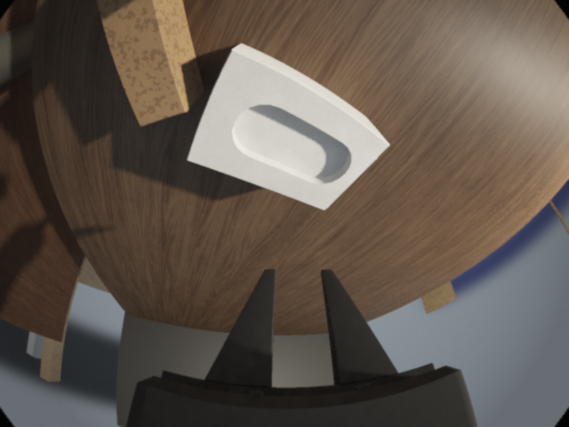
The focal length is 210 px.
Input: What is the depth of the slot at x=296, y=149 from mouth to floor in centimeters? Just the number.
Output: 0.7
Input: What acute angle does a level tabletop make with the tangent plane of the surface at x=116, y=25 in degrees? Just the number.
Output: 0
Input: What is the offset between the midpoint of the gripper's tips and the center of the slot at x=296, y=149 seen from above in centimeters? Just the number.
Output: 4.8
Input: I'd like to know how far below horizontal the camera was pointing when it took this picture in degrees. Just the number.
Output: 40
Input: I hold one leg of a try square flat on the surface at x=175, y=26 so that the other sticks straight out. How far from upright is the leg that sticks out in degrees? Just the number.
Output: 90
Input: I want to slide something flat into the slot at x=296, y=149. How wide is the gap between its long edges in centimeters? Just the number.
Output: 3.4
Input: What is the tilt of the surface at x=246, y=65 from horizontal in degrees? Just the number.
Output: 0
